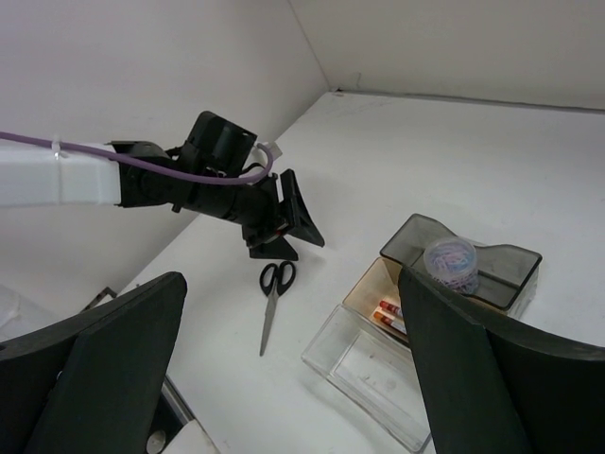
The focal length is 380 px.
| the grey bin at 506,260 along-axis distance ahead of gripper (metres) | 0.160 |
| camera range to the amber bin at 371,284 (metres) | 0.469 |
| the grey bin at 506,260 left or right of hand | right |
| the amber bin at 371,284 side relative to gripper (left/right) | right |
